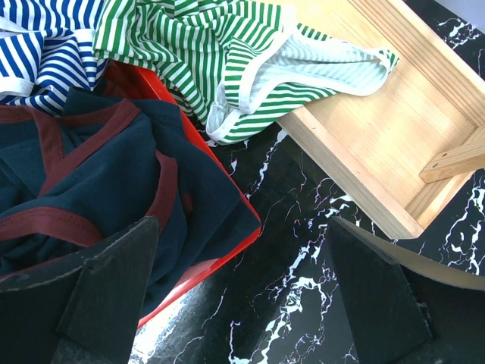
> What direction, left or right, puts the gripper in line with the blue-and-white striped garment located at [48, 60]?
Left
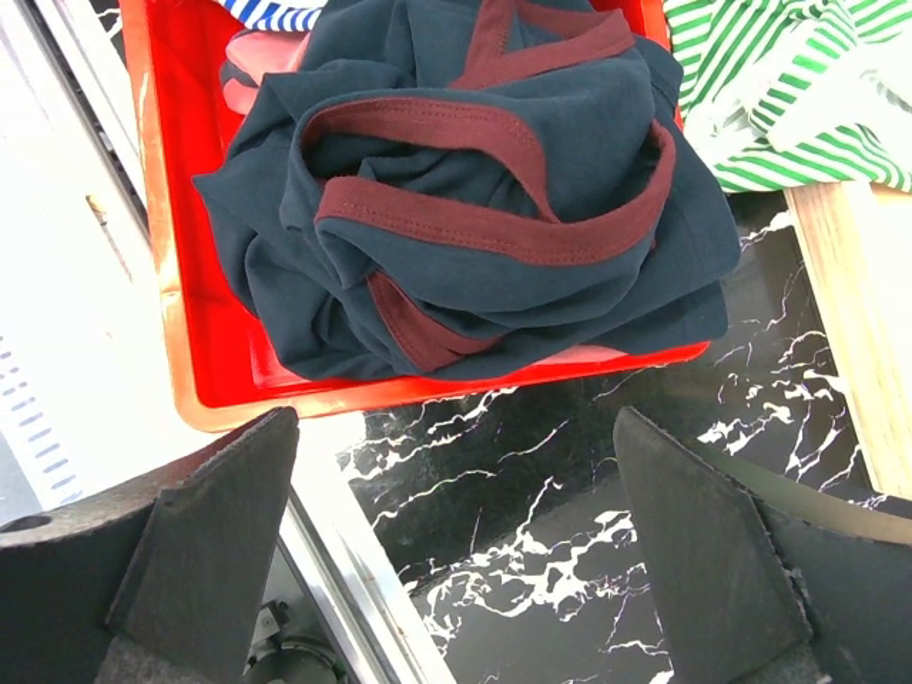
> What direction, left or right, puts the gripper in line with the red tray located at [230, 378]?
Left
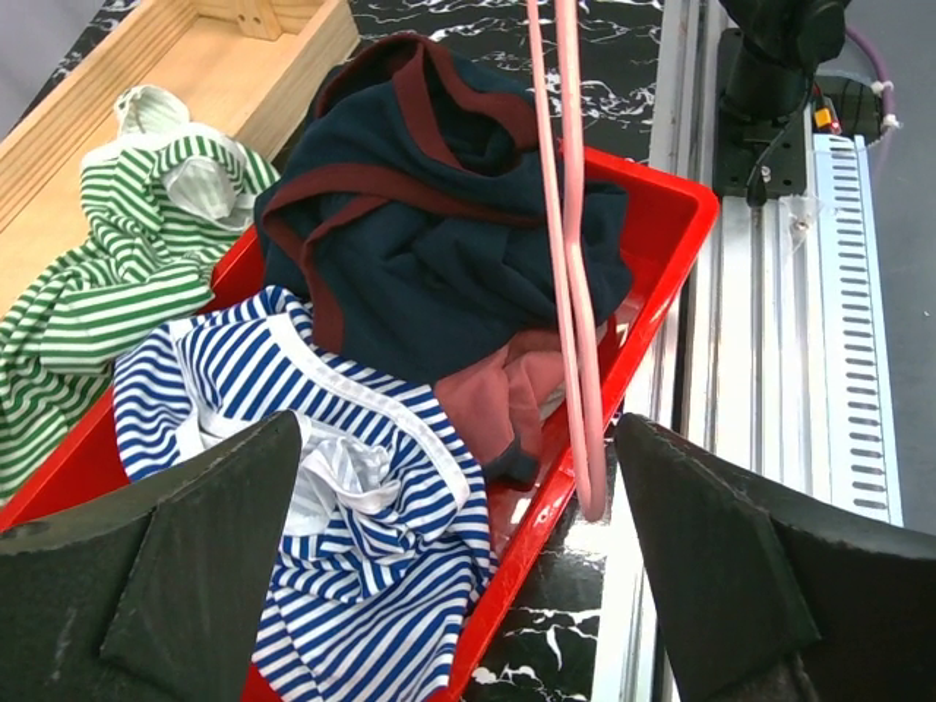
> What direction, left or right, puts the gripper in line with the blue-and-white striped garment located at [369, 595]?
Left
